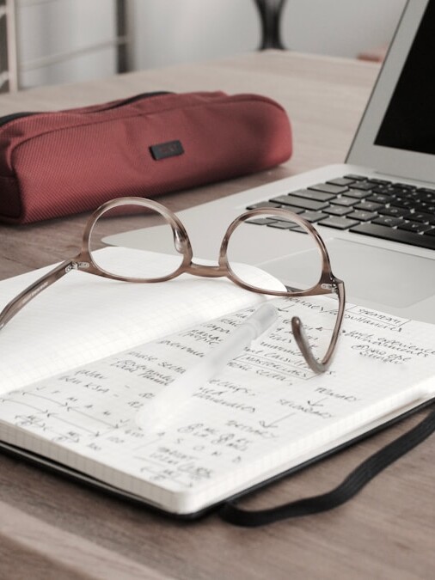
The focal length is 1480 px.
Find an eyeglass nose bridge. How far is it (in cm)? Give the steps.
Position in the image: (207, 270)
Edges: (186, 268), (228, 272)
Apparent size = √((228 − 186)² + (272 − 268)²) = 42 px
Real size ≈ 2.2 cm
Distance from the camera = focal length × real size ÷ apparent size = 1480 × 2.2 ÷ 42 = 77.5 cm
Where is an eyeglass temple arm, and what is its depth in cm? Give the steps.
Position in the image: (333, 338)
Edges: (308, 364), (342, 282)
Apparent size = √((342 − 308)² + (364 − 282)²) = 89 px
Real size ≈ 4.1 cm
Distance from the camera = focal length × real size ÷ apparent size = 1480 × 4.1 ÷ 89 = 68.2 cm
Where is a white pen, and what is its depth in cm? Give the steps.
Position in the image: (205, 369)
Edges: (139, 425), (275, 308)
Apparent size = √((275 − 139)² + (425 − 308)²) = 179 px
Real size ≈ 8.1 cm
Distance from the camera = focal length × real size ÷ apparent size = 1480 × 8.1 ÷ 179 = 67.0 cm
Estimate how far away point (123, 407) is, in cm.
64.9
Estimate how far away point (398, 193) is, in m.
1.014
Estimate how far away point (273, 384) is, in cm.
67.2
